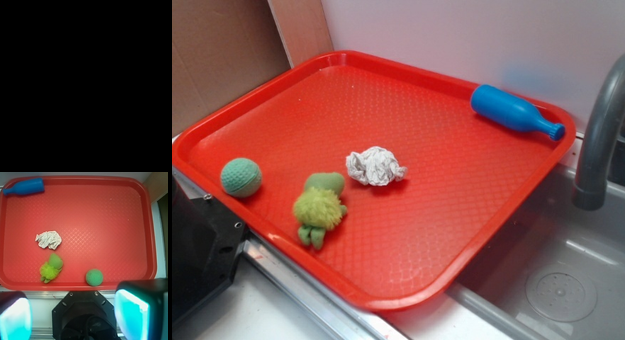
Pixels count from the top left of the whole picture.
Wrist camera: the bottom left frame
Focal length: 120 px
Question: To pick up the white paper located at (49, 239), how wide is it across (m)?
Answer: 0.042 m

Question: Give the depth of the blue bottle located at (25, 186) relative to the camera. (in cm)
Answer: 29.6 cm

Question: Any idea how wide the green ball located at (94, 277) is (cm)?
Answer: 4.1 cm

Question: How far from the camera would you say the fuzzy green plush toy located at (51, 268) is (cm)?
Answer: 27.0 cm

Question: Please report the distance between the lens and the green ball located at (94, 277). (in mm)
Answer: 268 mm

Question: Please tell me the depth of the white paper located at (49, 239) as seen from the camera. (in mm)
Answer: 291 mm

